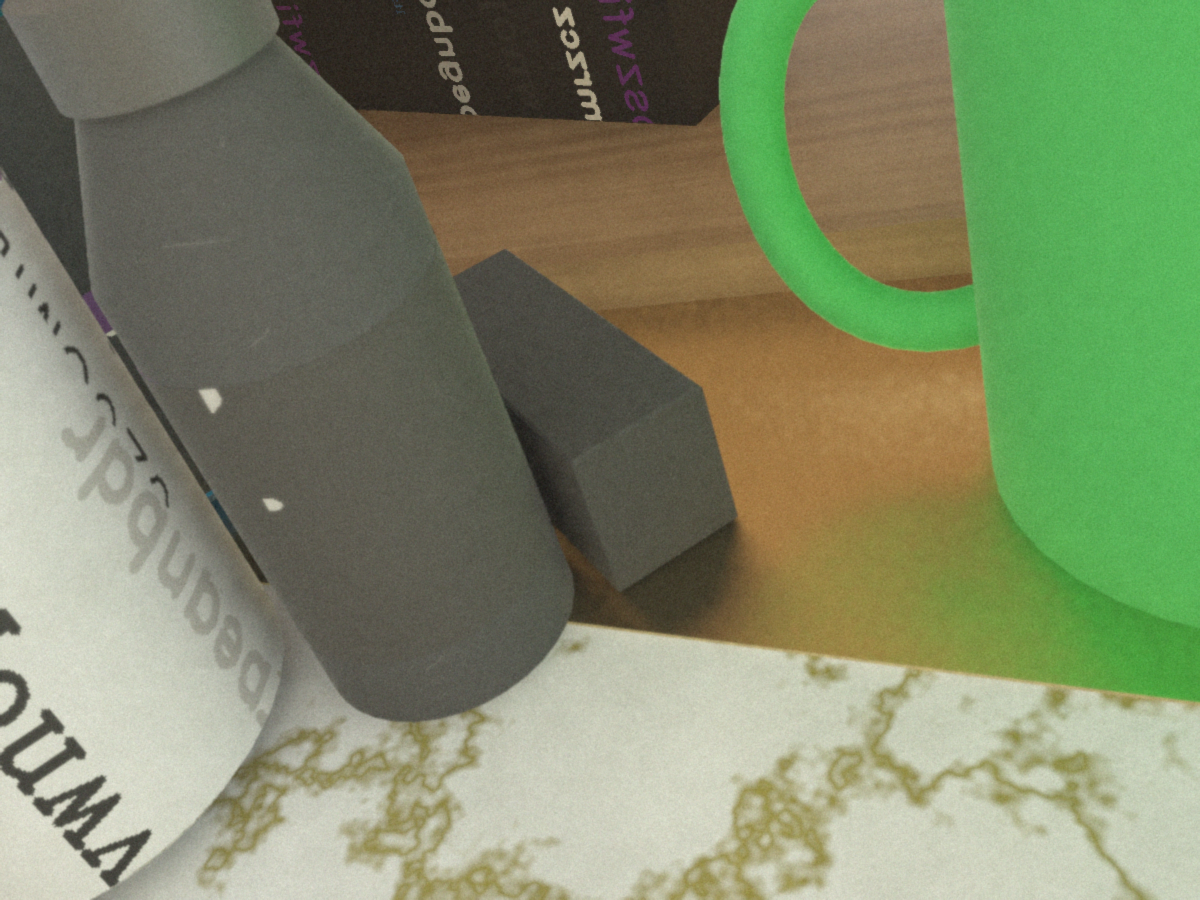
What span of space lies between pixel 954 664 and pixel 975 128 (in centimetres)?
7.8

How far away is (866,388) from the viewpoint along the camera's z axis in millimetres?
242

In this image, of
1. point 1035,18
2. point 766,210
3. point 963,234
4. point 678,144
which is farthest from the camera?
point 678,144

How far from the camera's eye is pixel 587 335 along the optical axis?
0.742 ft

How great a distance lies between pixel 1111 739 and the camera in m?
0.171

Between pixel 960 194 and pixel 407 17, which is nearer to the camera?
pixel 960 194

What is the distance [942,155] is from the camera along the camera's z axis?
10.84 inches

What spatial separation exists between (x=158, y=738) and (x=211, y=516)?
0.127 feet

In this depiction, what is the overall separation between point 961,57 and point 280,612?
0.513 ft

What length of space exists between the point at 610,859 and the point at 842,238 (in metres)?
0.143

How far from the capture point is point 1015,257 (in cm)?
16.7

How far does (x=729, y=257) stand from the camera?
27.3 centimetres

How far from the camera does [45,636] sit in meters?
0.170

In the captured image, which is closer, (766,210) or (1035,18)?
(1035,18)

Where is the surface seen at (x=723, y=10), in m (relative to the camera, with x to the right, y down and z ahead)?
(0.031, -0.112, 0.319)

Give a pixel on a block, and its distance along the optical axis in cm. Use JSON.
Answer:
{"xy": [598, 422], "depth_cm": 20.5}

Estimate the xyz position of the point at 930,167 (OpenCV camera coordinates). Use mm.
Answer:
(72, -62, 273)

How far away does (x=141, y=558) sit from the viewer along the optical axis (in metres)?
0.184
